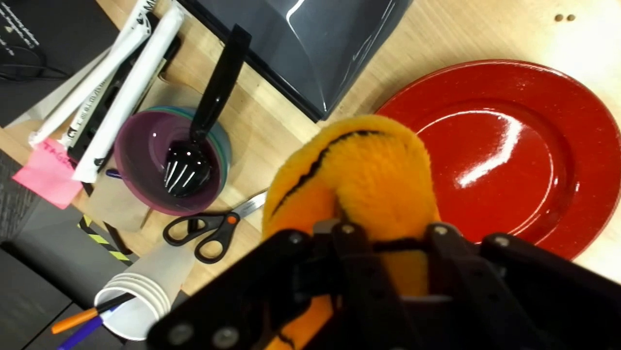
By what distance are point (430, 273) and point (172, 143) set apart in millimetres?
335

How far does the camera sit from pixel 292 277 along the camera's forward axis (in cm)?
11.4

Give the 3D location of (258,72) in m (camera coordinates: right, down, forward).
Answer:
(-0.056, -0.109, 0.375)

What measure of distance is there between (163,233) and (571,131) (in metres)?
0.470

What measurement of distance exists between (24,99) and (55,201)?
148 mm

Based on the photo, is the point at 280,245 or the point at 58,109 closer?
the point at 280,245

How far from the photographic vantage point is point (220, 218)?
449 millimetres

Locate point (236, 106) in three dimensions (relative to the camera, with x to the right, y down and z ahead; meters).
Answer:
(-0.084, -0.077, 0.397)

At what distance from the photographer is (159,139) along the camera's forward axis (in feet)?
1.338

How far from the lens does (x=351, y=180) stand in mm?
159

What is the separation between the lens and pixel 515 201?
1.246 feet

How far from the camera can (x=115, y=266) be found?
2084mm

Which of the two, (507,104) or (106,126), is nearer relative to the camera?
(507,104)

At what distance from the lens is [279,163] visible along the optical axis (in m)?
0.416

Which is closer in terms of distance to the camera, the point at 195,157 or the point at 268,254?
the point at 268,254

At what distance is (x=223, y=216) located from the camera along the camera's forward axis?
0.447 m

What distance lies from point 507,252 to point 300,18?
0.965 ft

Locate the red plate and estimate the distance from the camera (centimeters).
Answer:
[514,166], 36.4 centimeters

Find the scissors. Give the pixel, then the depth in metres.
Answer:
(230, 220), 0.447 metres
